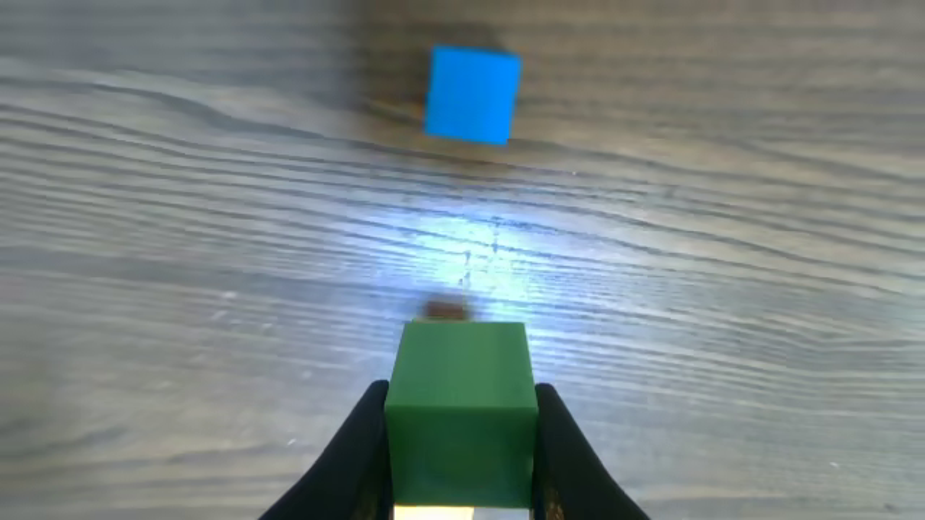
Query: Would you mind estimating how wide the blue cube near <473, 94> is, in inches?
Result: 1.1 in.
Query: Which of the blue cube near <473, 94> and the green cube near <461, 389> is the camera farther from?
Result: The blue cube.
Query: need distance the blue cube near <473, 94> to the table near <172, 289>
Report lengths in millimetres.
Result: 152 mm.
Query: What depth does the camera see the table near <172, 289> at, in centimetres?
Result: 20.0 cm.
